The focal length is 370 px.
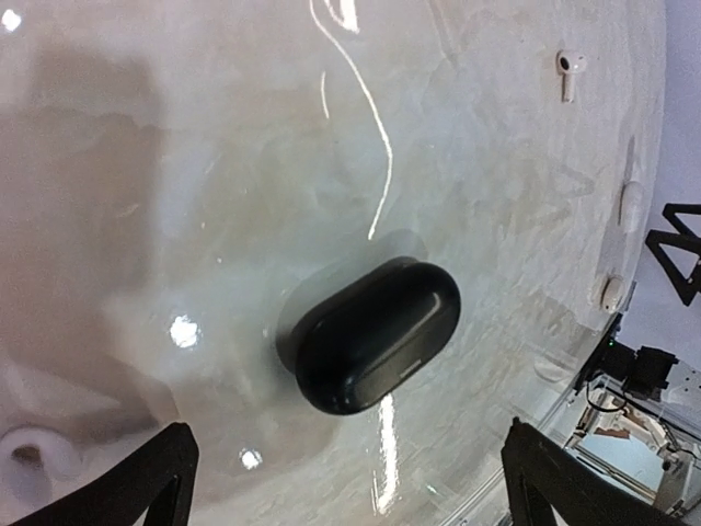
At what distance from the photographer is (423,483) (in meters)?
0.24

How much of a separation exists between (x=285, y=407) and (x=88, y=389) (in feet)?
0.23

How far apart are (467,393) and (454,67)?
189mm

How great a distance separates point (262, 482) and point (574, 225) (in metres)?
0.26

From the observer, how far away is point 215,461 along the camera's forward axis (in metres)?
0.12

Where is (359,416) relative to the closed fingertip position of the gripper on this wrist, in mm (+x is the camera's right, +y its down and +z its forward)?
(5, 18, 64)

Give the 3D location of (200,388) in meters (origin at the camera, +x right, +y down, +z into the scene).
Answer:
(-0.044, 0.039, 0.102)

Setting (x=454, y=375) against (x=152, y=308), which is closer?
(x=152, y=308)

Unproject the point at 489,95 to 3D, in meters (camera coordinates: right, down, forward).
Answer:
(0.058, -0.067, 0.137)

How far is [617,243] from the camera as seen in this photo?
37.9cm

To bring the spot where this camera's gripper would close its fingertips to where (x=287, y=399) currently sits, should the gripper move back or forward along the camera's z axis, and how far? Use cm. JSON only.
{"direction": "forward", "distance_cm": 3.3}

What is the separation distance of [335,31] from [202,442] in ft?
0.44

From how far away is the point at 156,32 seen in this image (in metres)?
0.06

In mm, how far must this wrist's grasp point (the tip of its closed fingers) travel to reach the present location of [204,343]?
50

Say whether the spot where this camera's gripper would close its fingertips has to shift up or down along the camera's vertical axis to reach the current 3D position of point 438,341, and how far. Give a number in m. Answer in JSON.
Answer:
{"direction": "up", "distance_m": 0.024}

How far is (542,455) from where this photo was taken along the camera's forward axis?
0.242 feet

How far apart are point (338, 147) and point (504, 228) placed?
111 millimetres

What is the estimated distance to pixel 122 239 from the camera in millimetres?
76

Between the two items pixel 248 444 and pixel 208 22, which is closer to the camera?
pixel 208 22

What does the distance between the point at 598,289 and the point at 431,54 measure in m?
0.40

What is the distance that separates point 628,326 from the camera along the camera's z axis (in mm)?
706

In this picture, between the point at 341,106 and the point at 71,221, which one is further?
the point at 341,106

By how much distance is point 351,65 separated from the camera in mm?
96

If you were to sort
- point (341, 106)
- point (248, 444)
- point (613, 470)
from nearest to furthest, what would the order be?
point (341, 106)
point (248, 444)
point (613, 470)

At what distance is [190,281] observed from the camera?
0.09 metres

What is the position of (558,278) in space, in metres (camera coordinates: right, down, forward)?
(0.163, 0.016, 0.257)

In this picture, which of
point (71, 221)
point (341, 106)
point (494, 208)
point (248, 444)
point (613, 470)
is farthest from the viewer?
point (613, 470)
